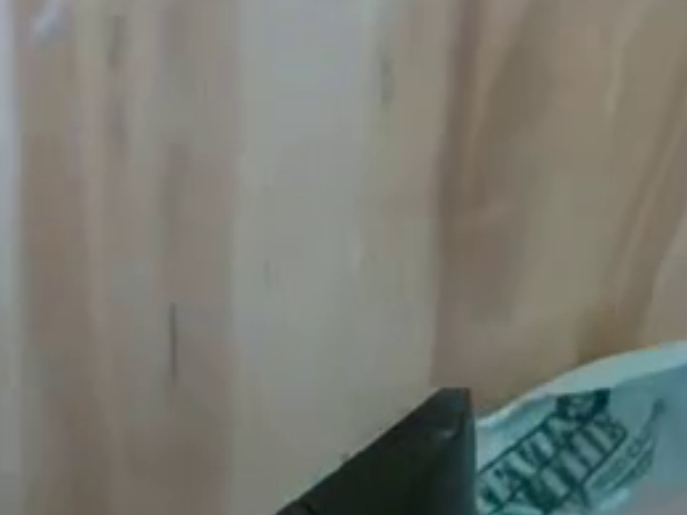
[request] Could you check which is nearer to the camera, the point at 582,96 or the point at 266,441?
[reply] The point at 582,96
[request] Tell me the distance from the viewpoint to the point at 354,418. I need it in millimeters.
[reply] About 138 millimetres
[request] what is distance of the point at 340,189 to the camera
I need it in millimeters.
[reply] About 122 millimetres
